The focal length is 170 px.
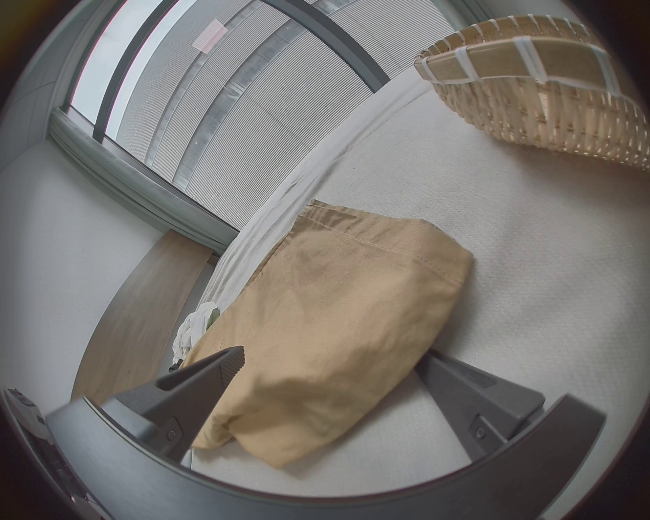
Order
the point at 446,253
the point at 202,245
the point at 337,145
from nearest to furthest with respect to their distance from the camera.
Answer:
the point at 446,253
the point at 337,145
the point at 202,245

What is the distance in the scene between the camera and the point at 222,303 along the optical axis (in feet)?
1.438

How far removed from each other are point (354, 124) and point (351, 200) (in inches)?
17.51

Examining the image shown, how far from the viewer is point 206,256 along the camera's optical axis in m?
1.176

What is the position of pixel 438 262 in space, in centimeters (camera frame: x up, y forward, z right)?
(-0.1, 7.2, 5.3)

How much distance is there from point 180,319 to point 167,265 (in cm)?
37.8

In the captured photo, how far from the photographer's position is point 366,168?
217 mm

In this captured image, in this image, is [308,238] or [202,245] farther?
[202,245]

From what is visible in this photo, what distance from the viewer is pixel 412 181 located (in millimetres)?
136

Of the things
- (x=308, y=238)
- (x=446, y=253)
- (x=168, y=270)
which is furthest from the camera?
(x=168, y=270)

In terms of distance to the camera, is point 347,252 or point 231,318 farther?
point 231,318

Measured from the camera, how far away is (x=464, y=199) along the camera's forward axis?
0.088 metres

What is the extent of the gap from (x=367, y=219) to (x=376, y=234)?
25 mm

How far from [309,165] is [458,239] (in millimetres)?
583

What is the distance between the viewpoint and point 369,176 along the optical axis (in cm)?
19.8

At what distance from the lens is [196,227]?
3.533ft

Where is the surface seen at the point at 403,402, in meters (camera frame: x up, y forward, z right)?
(-0.066, 0.062, 0.037)

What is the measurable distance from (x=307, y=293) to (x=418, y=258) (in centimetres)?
8.4

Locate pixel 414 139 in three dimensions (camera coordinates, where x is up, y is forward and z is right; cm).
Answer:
(14.1, 16.6, 10.7)

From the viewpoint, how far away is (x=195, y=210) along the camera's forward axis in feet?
3.345

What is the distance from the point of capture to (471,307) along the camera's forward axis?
62mm

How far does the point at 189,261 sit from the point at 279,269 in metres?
1.216

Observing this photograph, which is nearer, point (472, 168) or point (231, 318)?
point (472, 168)
